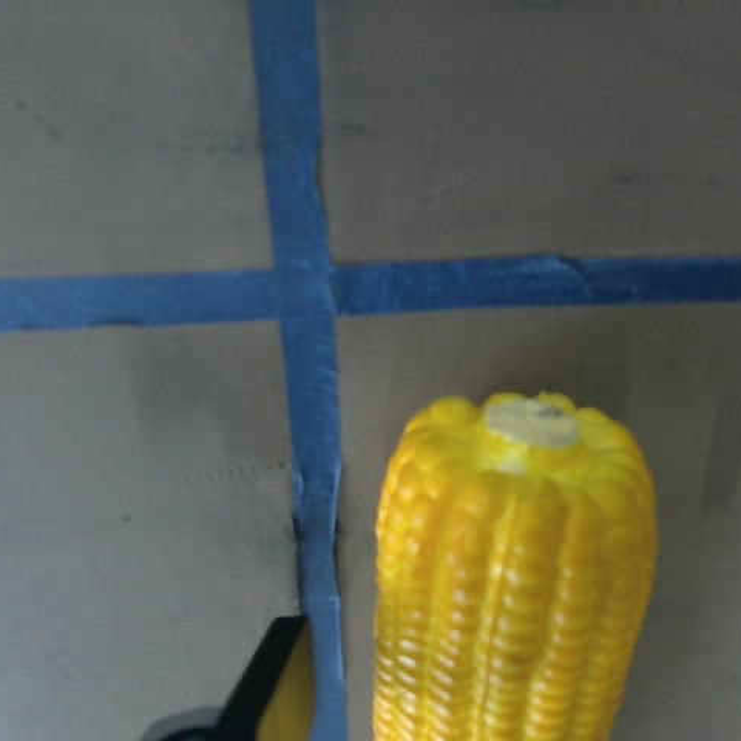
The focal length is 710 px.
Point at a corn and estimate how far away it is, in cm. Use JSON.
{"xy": [517, 524], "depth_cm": 11.3}
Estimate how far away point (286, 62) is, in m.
0.116
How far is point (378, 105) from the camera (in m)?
0.122
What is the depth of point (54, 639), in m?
0.159
